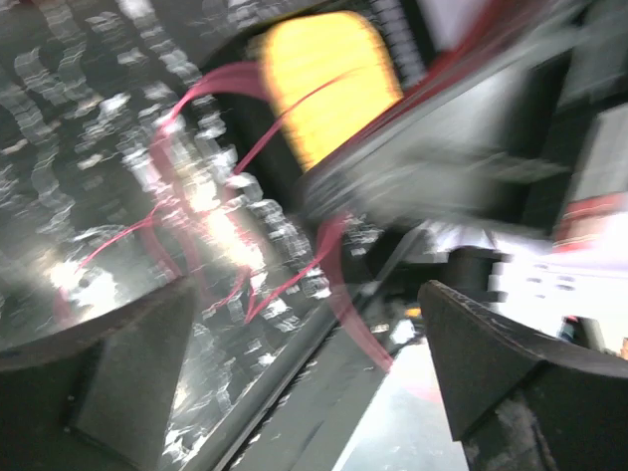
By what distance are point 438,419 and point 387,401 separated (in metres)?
0.137

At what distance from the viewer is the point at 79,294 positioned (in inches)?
11.70

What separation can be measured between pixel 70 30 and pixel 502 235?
35.2 cm

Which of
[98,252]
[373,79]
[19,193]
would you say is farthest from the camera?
[373,79]

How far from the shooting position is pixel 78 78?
308 millimetres

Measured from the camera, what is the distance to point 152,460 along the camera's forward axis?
0.108 metres

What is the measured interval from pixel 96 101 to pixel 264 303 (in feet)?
0.789

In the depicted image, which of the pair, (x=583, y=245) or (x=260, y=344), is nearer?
(x=583, y=245)

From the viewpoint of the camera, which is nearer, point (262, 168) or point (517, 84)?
point (517, 84)

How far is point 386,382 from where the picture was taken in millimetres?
534

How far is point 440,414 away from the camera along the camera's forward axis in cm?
61.5

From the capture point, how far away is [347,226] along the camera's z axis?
50.5 centimetres

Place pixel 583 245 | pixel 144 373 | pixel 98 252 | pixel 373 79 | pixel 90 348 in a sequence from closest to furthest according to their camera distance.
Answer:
pixel 90 348, pixel 144 373, pixel 583 245, pixel 98 252, pixel 373 79

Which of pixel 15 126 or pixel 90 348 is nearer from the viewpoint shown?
pixel 90 348

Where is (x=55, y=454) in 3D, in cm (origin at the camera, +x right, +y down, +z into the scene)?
(-4.6, 3.9, 6.9)

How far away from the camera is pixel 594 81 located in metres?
0.115

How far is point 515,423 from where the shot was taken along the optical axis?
0.271ft

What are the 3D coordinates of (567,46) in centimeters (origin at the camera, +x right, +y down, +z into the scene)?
(7.4, -5.5, 11.2)

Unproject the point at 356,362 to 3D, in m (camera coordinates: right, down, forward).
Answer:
(0.055, 0.163, 0.494)

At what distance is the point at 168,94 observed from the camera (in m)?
0.357

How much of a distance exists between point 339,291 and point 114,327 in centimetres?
40.6

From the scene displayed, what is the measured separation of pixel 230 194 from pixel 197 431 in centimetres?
22.6

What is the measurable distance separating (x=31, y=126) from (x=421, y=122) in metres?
0.298
